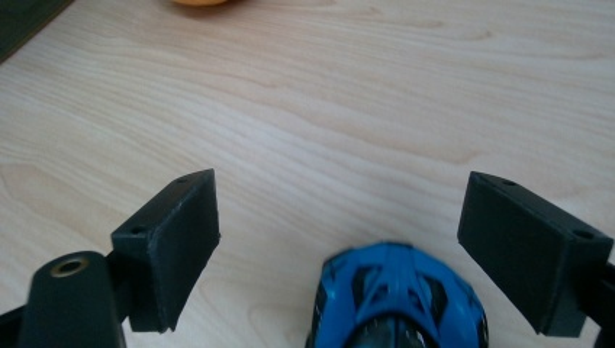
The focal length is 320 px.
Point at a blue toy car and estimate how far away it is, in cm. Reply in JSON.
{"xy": [396, 302], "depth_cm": 12.4}
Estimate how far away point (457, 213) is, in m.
0.16
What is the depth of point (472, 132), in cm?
18.3
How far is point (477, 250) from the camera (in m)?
0.09
